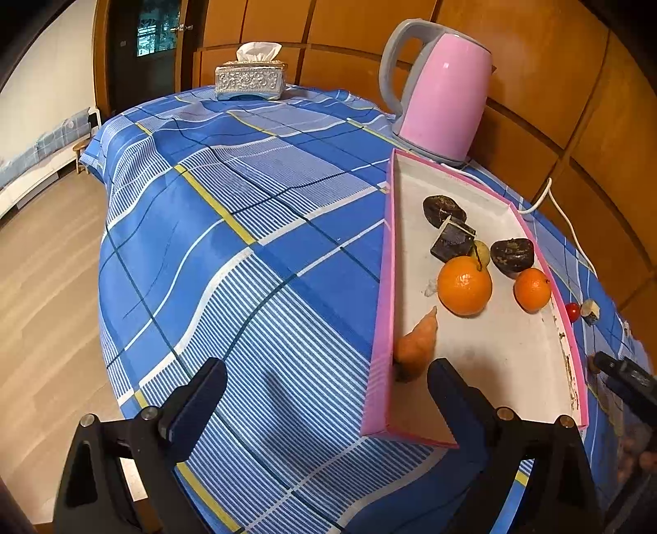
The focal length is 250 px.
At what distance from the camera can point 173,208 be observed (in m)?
0.190

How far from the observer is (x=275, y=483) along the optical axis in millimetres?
124

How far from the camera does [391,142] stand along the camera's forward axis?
359 mm

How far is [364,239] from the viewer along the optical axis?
19.4cm

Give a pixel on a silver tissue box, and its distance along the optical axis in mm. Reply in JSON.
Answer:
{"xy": [251, 78], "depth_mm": 419}

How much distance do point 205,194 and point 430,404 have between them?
23.2 centimetres

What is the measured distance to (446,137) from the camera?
321 mm

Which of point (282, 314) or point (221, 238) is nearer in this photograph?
point (282, 314)

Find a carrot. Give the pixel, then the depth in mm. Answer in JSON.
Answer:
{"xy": [417, 347], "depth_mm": 118}

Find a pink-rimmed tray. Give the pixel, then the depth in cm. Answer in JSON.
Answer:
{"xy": [485, 382], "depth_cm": 13.5}

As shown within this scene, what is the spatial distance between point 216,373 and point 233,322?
2.30 inches

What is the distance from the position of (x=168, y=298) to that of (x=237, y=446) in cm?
12.6

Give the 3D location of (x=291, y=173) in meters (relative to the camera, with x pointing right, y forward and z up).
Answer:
(-0.037, 0.243, 0.118)

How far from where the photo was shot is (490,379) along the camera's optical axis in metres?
0.137

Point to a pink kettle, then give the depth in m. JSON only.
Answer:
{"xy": [442, 88], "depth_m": 0.264}

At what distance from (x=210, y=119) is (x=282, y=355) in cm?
42.2

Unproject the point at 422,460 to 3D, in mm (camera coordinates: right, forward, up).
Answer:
(54, 110, -98)

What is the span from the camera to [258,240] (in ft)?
0.570

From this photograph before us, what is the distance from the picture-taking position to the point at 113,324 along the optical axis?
6.63 inches

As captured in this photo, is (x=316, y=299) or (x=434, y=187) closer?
(x=316, y=299)

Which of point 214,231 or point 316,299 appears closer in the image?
point 316,299
